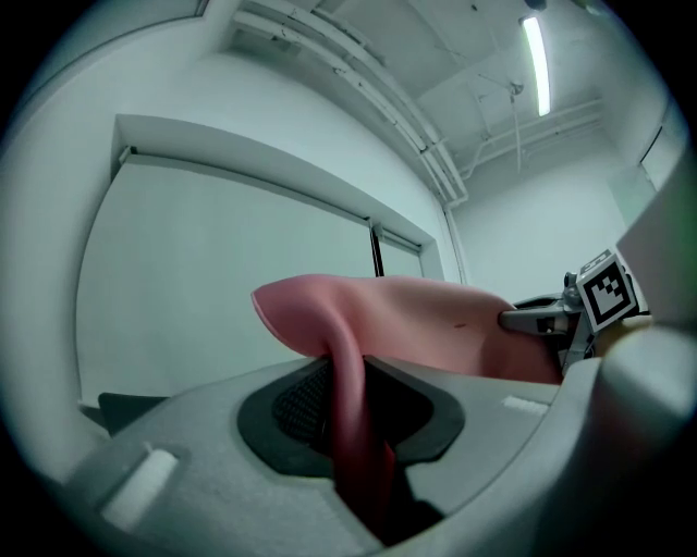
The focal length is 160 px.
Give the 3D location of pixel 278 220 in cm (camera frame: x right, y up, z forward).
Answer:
(-28.4, 23.1, 63.3)

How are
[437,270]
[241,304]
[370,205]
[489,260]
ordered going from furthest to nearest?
[489,260]
[437,270]
[370,205]
[241,304]

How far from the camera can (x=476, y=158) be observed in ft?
6.718

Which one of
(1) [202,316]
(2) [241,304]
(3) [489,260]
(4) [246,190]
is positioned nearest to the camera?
(1) [202,316]

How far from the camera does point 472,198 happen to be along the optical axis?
93.65 inches

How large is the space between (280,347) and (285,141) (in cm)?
81.7

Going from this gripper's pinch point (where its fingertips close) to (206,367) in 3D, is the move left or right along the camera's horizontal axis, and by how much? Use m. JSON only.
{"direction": "left", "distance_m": 0.424}

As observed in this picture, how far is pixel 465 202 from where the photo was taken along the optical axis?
2461 millimetres

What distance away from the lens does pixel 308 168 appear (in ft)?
2.084

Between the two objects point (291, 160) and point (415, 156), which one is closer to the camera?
point (291, 160)

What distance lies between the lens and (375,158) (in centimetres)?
111.2

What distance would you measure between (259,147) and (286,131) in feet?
0.641

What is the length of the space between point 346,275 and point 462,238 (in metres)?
2.705

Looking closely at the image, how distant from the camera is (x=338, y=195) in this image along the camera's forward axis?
83.1 centimetres

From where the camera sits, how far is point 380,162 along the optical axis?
115.3 cm

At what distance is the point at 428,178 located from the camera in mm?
2045

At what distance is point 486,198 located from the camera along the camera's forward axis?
220.8cm

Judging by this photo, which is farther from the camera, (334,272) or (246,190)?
(334,272)

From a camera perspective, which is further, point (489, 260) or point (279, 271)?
point (489, 260)

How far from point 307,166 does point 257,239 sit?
14.99 inches

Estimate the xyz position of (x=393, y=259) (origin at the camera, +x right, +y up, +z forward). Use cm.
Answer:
(37.2, 13.3, 128.0)

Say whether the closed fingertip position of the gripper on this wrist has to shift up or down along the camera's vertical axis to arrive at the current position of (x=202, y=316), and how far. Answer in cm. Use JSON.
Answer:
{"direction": "down", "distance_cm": 6.7}

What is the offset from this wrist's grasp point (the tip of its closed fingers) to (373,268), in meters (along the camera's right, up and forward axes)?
(0.149, 0.101, 0.872)

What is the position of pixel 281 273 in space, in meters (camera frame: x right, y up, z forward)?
(-0.247, 0.009, 0.599)

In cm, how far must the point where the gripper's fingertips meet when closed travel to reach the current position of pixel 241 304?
51.3

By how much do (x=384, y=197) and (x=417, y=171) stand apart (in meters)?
1.478

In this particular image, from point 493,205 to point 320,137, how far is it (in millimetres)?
3032
